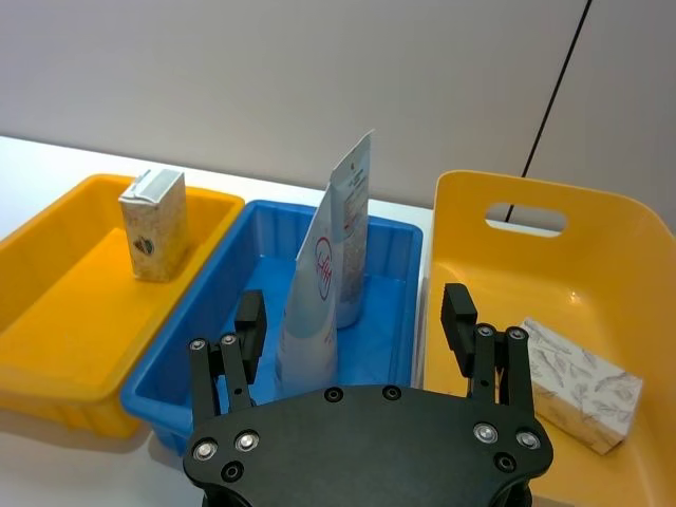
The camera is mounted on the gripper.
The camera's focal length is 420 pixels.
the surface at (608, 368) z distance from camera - 333 mm.
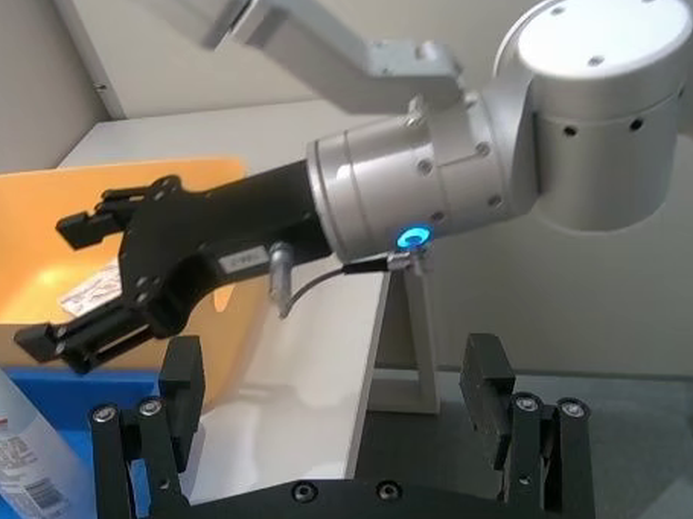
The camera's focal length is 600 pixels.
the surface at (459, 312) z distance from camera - 1065 mm.
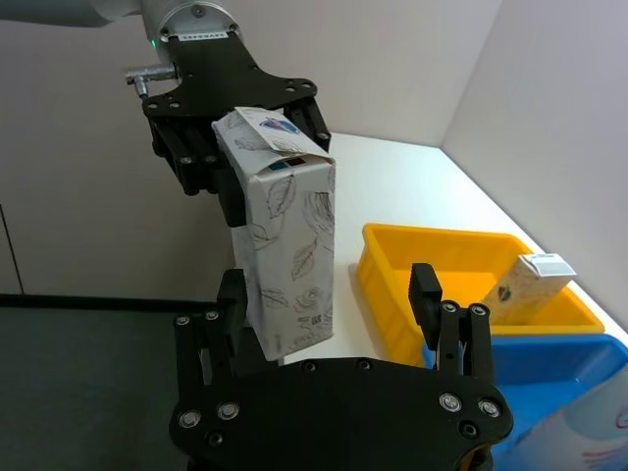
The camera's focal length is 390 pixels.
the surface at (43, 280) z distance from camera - 1114 mm.
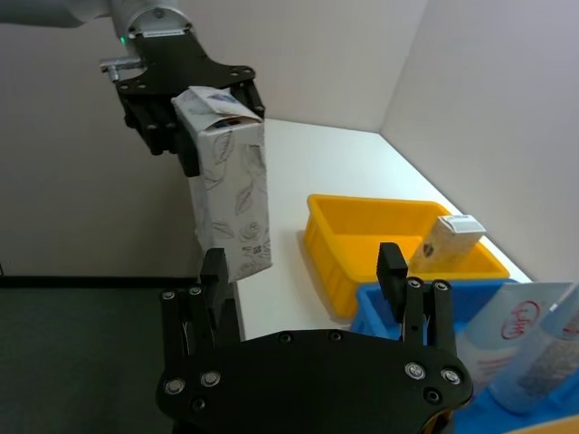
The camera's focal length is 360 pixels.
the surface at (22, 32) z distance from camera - 757 mm.
